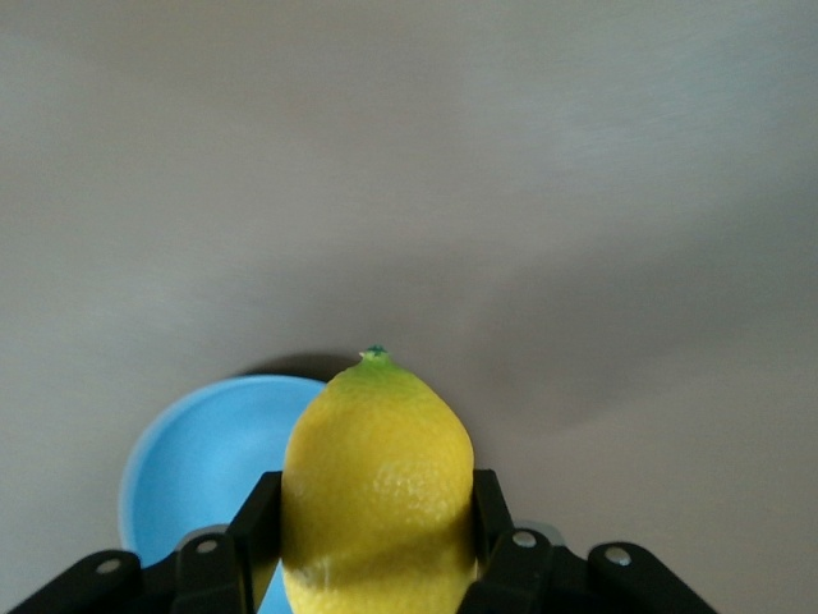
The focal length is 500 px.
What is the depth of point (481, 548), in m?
0.129
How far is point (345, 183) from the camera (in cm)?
25.3
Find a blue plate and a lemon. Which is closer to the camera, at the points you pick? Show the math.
Blue plate: at (192, 467), depth: about 28.1 cm
Lemon: at (378, 481), depth: about 12.7 cm
Depths: 12.7 < 28.1
Closer: lemon
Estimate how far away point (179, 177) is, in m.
0.262
